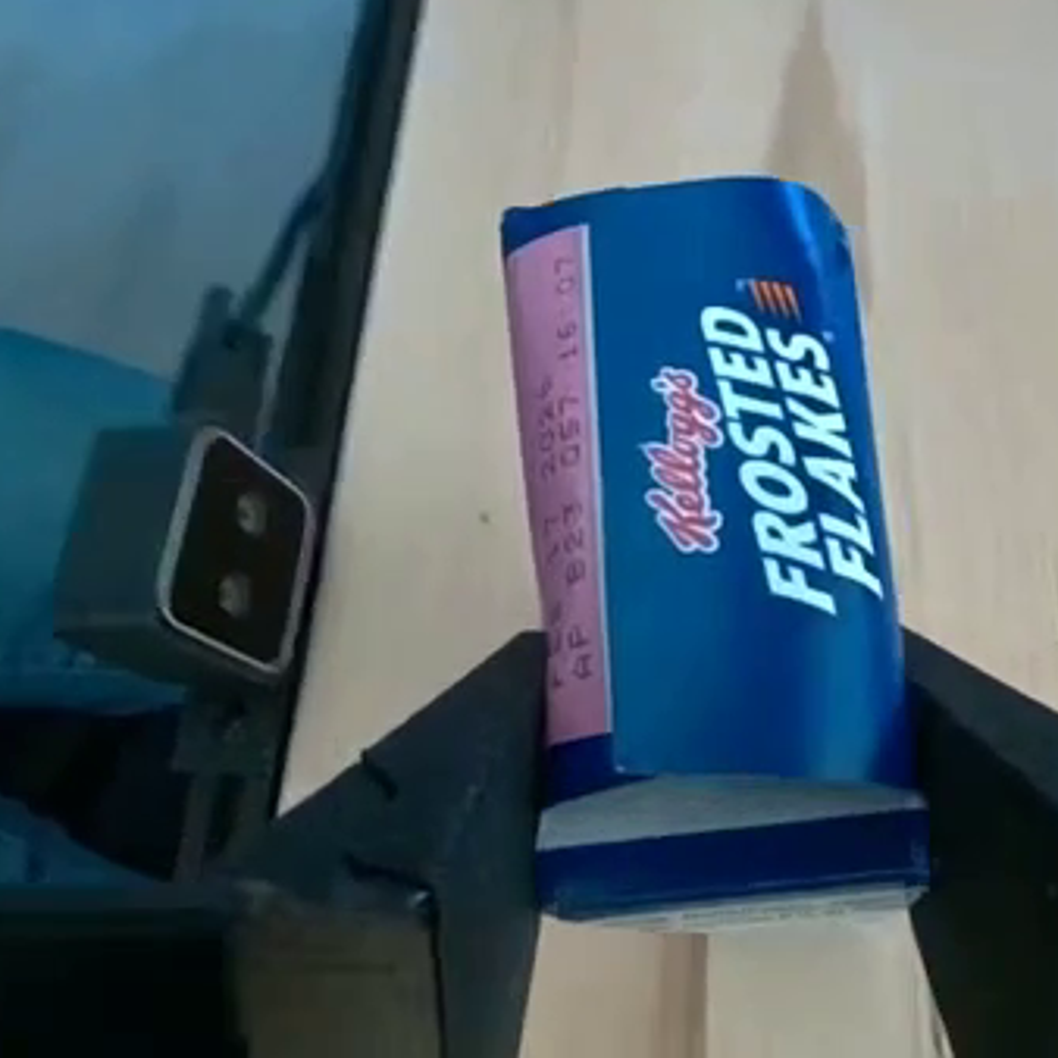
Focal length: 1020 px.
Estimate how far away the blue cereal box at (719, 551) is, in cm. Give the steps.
Physical size ≈ 3.2 cm
Edge pixels: (537, 566), (887, 539)
Size in pixels = sqrt((887 - 537)^2 + (566 - 539)^2) = 351 px
Depth = focal length * physical size / size in pixels = 1020 * 3.2 / 351 = 9.3 cm
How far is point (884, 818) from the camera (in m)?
0.086
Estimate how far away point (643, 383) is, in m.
0.095
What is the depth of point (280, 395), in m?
0.259
